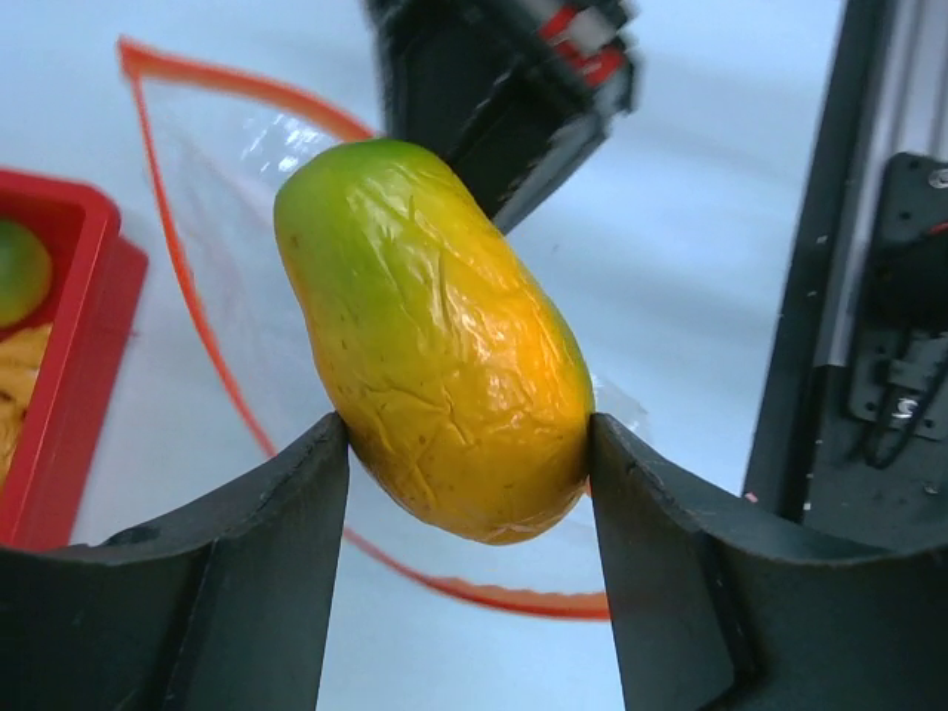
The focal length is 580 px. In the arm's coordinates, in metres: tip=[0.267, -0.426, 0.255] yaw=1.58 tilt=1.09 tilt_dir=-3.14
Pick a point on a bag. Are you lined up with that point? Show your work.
Bag: at (225, 132)
Where the gripper would land if lowered straight down: (469, 421)
Offset right in the picture ≈ -0.173 m
Offset up in the picture ≈ 0.224 m
Picture right, in the arm's axes = (cos(yaw), sin(yaw)) = (cos(1.58), sin(1.58)) = (-0.009, 1.000)
Picture up, in the arm's axes = (-sin(yaw), cos(yaw)) = (-1.000, -0.009)
Move = offset right × picture right + offset up × picture up = -0.173 × (-0.009, 1.000) + 0.224 × (-1.000, -0.009) = (-0.222, -0.175) m
New position = tip + move = (0.267, -0.426) + (-0.222, -0.175) = (0.045, -0.601) m
Distance to move = √((-0.222)² + (-0.175)²) = 0.283 m
Lined up (within 0.02 m)? 0.283 ≥ 0.02, so no
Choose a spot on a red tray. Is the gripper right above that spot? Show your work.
Red tray: at (91, 307)
Where the gripper would land if lowered straight down: (469, 421)
Offset right in the picture ≈ -0.211 m
Offset up in the picture ≈ 0.077 m
Picture right, in the arm's axes = (cos(yaw), sin(yaw)) = (cos(1.58), sin(1.58)) = (-0.009, 1.000)
Picture up, in the arm's axes = (-sin(yaw), cos(yaw)) = (-1.000, -0.009)
Move = offset right × picture right + offset up × picture up = -0.211 × (-0.009, 1.000) + 0.077 × (-1.000, -0.009) = (-0.075, -0.212) m
New position = tip + move = (0.267, -0.426) + (-0.075, -0.212) = (0.192, -0.638) m
Distance to move = √((-0.075)² + (-0.212)²) = 0.225 m
Lined up (within 0.02 m)? 0.225 ≥ 0.02, so no
